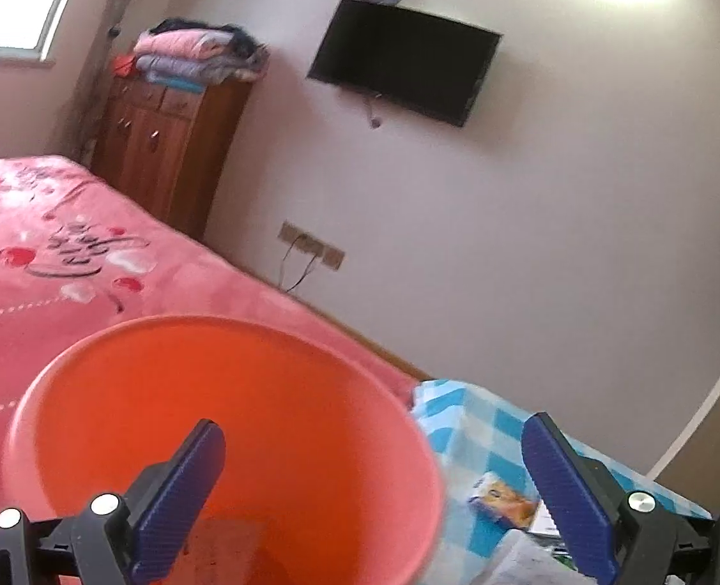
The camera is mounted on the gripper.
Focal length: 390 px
(1) Looking at this photo, is the surface at (177, 251) farther from the camera than the surface at (37, 258)? Answer yes or no.
Solution: Yes
(2) Based on this photo, what's the distance between the surface at (177, 251) and the surface at (310, 496)? Answer in a sentence.
Solution: Taking depth into account, the surface at (177, 251) and the surface at (310, 496) are 2.3 feet apart.
(3) How far from the camera would you say the surface at (308, 208) is? Answer in a sentence.
Solution: In this image, the depth of the surface at (308, 208) is roughly 5.8 feet.
(4) which one closer to camera, the surface at (184, 169) or the surface at (310, 496)? Answer in a sentence.
Solution: Looking at the surface at (184, 169) and the surface at (310, 496), what sits nearer the lens is the surface at (310, 496).
(5) Estimate how far the surface at (37, 258) lies from the surface at (663, 410) in the physical scene. Answer in a sentence.
Solution: The distance from the surface at (663, 410) to the surface at (37, 258) is 6.9 feet.
(6) Compute the norm of the vector from the surface at (184, 169) to the surface at (469, 363). Answer in a sentence.
Solution: The vector from the surface at (184, 169) to the surface at (469, 363) has a length of 5.2 feet.
(7) So how far away from us is the surface at (663, 410) in this picture? Answer in a sentence.
Solution: In this image, the depth of the surface at (663, 410) is roughly 4.1 feet.
(8) So how far away from us is the surface at (469, 363) in this picture? Answer in a sentence.
Solution: The distance between the camera and the surface at (469, 363) comes out to 5.2 feet.
